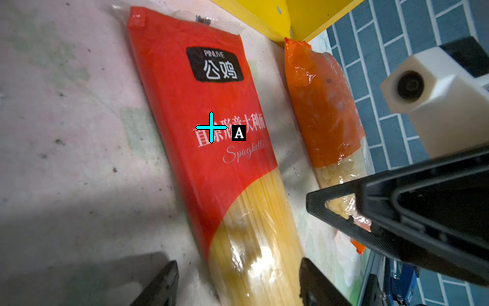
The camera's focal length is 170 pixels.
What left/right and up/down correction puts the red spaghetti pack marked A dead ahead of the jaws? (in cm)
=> 1.4 cm left, 6.2 cm up
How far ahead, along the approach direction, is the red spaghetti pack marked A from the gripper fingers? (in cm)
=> About 3.8 cm
